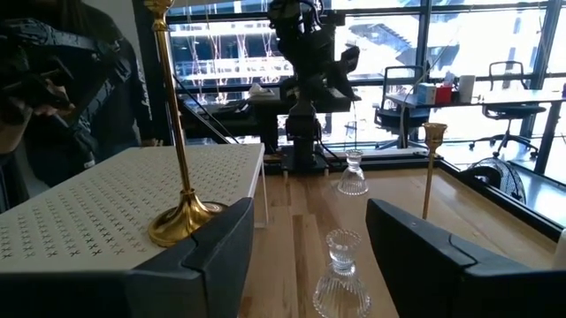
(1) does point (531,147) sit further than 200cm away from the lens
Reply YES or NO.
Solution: YES
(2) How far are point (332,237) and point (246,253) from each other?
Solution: It comes to 25.6cm.
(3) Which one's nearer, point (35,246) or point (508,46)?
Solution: Point (35,246), it seems.
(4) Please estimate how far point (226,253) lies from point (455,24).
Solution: Roughly 412.5cm.
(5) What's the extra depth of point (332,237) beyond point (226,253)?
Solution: 26.1cm behind.
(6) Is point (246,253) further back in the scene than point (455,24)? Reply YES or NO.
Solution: NO
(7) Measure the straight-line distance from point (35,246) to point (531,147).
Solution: I'd say 433.9cm.
